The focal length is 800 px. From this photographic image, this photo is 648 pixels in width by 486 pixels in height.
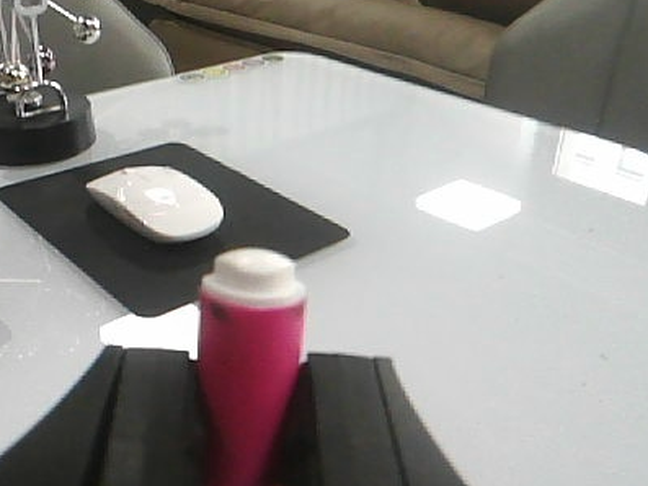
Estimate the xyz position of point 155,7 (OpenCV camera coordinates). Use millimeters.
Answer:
(-359, -505, 1683)

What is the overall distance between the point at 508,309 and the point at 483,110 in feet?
1.130

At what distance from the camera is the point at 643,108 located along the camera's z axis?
922 mm

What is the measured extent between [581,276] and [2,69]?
1.487 feet

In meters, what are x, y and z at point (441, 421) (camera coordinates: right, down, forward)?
(0.054, 0.083, 0.382)

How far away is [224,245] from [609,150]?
14.29 inches

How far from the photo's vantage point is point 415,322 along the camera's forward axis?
1.484 feet

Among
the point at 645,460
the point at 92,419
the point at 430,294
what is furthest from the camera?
the point at 430,294

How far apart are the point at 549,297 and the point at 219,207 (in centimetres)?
20.8

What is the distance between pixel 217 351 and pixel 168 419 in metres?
0.012

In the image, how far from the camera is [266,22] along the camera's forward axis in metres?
1.481

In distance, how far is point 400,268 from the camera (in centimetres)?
50.3

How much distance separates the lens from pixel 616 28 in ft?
3.083

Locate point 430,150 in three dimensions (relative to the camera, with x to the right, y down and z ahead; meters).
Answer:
(0.087, -0.077, 0.674)

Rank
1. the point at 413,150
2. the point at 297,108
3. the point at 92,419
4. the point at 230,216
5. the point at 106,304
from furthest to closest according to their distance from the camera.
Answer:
the point at 297,108 → the point at 413,150 → the point at 230,216 → the point at 106,304 → the point at 92,419

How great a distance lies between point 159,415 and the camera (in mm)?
96

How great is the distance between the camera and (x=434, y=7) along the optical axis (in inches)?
54.44

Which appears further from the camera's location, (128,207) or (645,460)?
(128,207)

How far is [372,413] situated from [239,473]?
0.021 m

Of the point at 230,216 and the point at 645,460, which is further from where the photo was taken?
the point at 230,216

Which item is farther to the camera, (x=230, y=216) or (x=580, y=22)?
(x=580, y=22)

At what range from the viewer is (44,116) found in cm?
61.4

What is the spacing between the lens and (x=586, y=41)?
0.949 m
